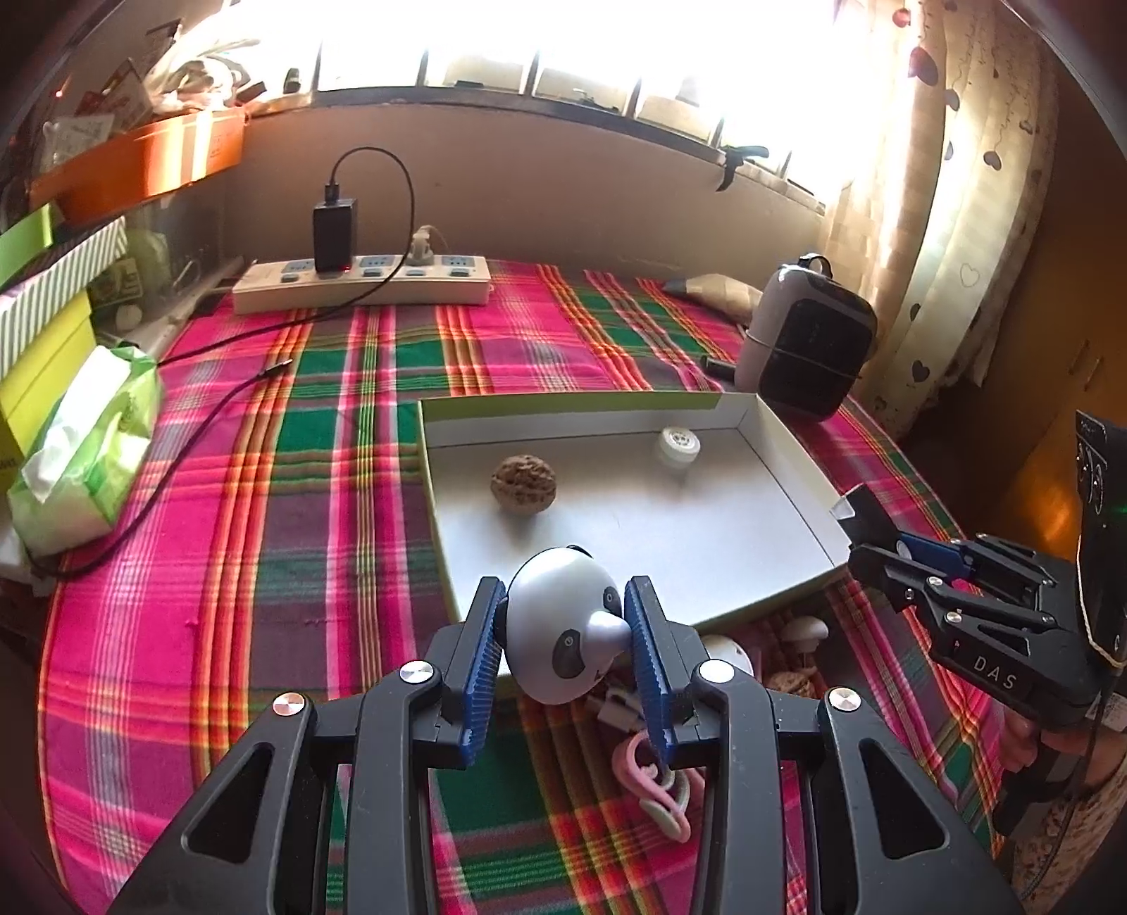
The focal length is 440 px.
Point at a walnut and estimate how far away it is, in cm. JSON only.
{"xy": [522, 484], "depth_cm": 20.5}
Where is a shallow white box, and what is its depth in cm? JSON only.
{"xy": [741, 535], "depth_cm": 24.8}
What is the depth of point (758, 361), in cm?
33.3
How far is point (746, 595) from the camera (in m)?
0.219
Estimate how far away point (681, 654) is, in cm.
8.4
